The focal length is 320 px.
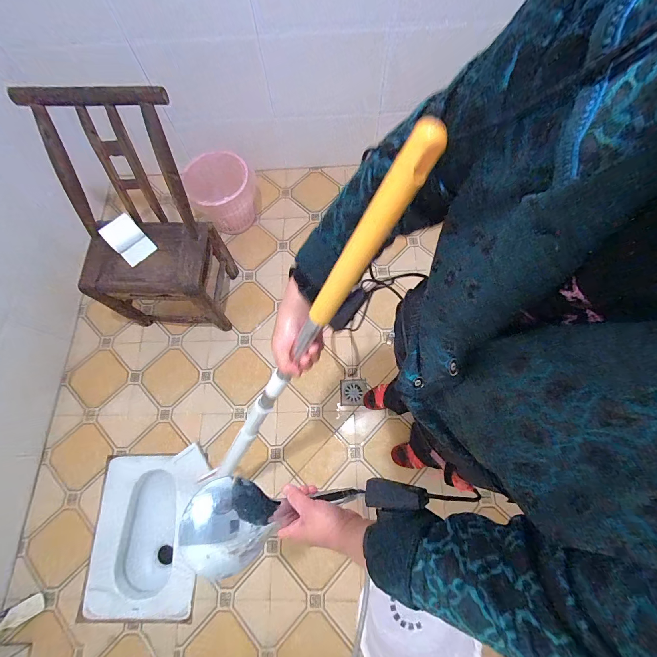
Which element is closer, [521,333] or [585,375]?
[585,375]

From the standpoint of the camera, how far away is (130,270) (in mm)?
1089

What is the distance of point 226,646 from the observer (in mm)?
985

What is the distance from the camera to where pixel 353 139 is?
1540 millimetres

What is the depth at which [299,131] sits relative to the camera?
1.424 metres

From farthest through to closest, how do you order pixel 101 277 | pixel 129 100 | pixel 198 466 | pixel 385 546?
1. pixel 198 466
2. pixel 101 277
3. pixel 129 100
4. pixel 385 546

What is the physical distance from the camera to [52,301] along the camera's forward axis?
4.206 ft

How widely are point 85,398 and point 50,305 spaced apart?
39.9 cm

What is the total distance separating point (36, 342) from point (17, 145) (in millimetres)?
715

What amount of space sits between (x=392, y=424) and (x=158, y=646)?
3.333 ft

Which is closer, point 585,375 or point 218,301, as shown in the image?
point 585,375

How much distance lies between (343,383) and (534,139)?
43.83 inches

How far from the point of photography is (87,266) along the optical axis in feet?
3.385

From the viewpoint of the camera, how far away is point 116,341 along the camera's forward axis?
53.49 inches

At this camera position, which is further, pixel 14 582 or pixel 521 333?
pixel 14 582

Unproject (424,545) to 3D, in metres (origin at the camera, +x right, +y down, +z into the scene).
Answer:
(0.091, 0.205, 0.302)

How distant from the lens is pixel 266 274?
56.85 inches

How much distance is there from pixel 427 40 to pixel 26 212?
1572mm

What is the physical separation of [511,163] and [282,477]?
1191 millimetres

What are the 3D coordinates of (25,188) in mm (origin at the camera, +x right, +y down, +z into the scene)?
(-1005, -463, 1060)

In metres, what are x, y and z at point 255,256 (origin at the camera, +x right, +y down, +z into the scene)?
(-0.343, -0.339, 1.496)

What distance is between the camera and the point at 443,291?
292mm

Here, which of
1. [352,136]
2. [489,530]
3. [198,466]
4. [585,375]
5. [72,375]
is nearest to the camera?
[585,375]
